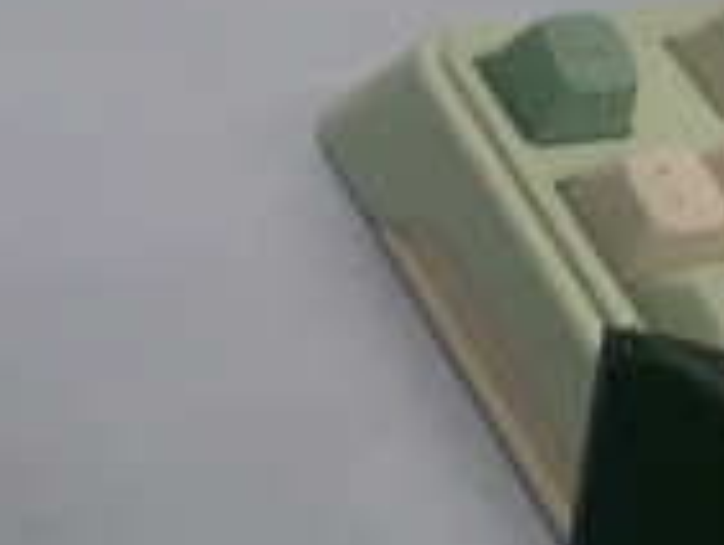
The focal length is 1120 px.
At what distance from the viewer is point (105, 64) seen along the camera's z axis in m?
0.213

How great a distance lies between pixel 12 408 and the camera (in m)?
0.155

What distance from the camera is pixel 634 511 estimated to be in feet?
0.325

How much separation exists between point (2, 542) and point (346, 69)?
0.419ft

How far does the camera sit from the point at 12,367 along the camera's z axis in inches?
6.29

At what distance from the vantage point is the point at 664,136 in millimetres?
194

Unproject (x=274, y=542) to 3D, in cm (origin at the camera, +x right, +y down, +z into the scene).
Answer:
(-1.2, 3.7, 15.4)

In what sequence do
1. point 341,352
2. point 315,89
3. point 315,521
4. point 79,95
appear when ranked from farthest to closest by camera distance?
point 315,89, point 79,95, point 341,352, point 315,521

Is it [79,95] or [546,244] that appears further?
[79,95]

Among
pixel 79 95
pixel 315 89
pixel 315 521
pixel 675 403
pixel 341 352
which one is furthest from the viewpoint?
pixel 315 89

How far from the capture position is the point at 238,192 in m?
0.200

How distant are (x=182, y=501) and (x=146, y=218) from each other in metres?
0.055

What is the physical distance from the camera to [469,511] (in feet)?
0.555

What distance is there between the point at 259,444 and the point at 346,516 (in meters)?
0.016

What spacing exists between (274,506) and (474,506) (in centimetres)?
3.0

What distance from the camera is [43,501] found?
0.146 meters

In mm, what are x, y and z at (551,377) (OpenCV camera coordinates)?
(26, 15, 169)

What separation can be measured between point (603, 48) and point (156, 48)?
0.083 m

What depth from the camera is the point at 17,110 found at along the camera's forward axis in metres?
0.198

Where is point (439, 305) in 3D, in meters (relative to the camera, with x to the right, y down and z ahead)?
(0.011, 0.006, 0.189)
